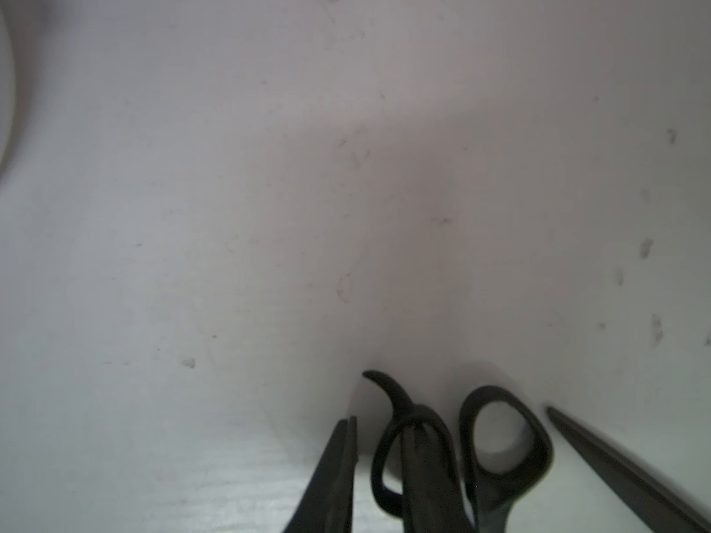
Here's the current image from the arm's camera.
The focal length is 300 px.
[INFO] the point at (580, 52) depth from viewpoint: 84 mm.
[INFO] the point at (311, 441) range from camera: 94 mm.
[INFO] the point at (460, 144) camera depth: 87 mm.
[INFO] camera depth of the point at (586, 391): 87 mm.
[INFO] Euclidean distance the point at (691, 339) to the point at (286, 107): 138 mm.
[INFO] depth at the point at (286, 107): 90 mm.
